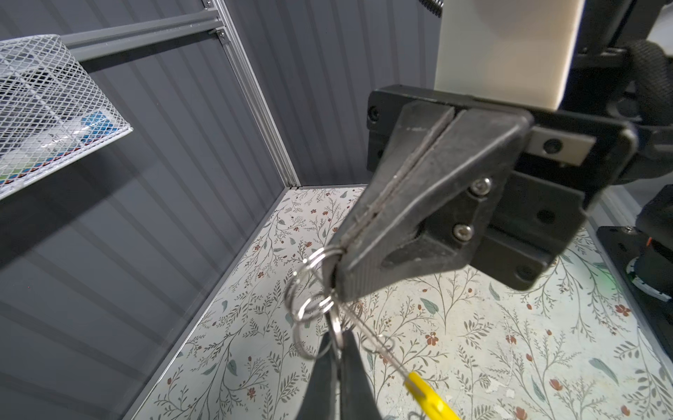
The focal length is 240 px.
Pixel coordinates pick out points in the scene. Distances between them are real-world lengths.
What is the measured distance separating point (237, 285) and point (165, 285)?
13.7 cm

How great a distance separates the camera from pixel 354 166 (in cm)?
74.3

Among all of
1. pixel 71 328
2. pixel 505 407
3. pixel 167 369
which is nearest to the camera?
pixel 505 407

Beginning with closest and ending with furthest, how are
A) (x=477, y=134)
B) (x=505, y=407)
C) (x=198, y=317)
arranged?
1. (x=477, y=134)
2. (x=505, y=407)
3. (x=198, y=317)

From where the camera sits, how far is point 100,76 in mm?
385

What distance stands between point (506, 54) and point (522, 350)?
375 mm

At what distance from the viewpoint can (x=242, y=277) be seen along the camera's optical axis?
1.828 feet

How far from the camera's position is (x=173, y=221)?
0.49m

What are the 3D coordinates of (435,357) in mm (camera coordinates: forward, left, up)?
(339, -142, -198)

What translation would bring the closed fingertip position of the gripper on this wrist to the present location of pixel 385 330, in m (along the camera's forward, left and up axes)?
(0.291, -0.080, -0.132)

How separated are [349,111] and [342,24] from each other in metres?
0.18

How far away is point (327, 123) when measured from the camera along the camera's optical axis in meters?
0.68

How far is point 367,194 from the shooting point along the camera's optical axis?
0.08 meters

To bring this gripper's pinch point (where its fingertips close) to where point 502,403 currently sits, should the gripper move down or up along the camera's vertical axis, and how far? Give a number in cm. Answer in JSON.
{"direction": "down", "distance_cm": 16.9}

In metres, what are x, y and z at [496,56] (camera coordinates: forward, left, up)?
(0.094, -0.064, 0.058)

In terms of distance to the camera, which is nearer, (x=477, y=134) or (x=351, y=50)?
(x=477, y=134)

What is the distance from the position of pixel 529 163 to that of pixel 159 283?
593 millimetres

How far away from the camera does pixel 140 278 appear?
0.44 metres

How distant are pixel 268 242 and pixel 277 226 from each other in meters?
0.06

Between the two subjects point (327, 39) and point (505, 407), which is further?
point (327, 39)

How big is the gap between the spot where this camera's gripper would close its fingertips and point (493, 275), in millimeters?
80

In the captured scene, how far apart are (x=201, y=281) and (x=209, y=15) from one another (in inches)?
22.78

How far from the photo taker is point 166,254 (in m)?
0.48

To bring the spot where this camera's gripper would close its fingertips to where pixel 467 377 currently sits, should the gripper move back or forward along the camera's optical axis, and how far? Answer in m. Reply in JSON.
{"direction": "forward", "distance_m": 0.219}

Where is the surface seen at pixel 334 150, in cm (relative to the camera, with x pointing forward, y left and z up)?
(73.0, 0.8, 17.3)

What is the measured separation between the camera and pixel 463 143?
0.08 metres

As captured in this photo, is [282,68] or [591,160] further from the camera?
[282,68]
